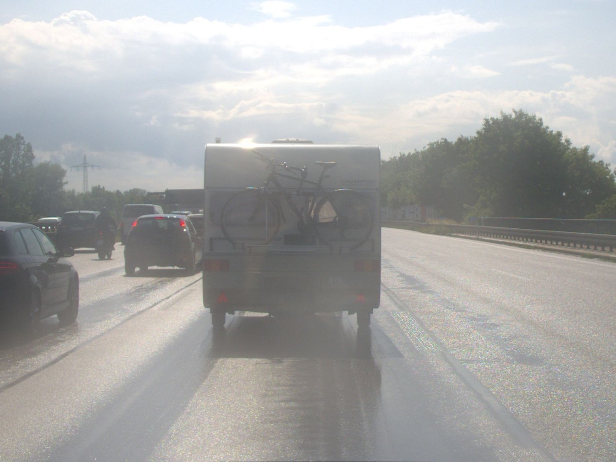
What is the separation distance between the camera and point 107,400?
10.8 m

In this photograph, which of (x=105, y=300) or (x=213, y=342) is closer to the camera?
(x=213, y=342)

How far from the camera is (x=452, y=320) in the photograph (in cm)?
1867

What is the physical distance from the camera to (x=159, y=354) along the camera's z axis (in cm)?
1405

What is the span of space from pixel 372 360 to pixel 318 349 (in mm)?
710

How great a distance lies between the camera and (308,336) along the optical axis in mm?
16135

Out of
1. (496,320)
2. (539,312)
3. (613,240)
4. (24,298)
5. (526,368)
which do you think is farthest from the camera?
(613,240)

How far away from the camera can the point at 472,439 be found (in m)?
8.83

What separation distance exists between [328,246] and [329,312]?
1.05 meters

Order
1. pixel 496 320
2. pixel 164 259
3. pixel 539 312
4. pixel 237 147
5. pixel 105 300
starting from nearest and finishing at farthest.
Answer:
pixel 237 147 < pixel 496 320 < pixel 539 312 < pixel 105 300 < pixel 164 259

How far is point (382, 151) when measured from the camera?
1581 centimetres

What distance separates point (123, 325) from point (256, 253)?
127 inches

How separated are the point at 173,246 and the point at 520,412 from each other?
22146 mm

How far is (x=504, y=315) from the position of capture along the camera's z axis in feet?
63.0

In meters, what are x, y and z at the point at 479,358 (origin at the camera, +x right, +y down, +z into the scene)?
(1.80, 1.33, 13.84)

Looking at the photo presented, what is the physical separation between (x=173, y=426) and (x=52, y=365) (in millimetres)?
4232

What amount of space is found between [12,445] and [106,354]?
5.44 metres

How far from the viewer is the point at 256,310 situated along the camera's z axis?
15816 millimetres

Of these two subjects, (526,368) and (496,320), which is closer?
(526,368)

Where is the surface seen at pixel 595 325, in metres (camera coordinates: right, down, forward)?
(3.86, 1.27, 17.72)

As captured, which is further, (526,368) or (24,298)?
(24,298)

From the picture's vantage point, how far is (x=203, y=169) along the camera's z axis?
15453 millimetres

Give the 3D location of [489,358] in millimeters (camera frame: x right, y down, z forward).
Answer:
(1870, 1304, 13612)
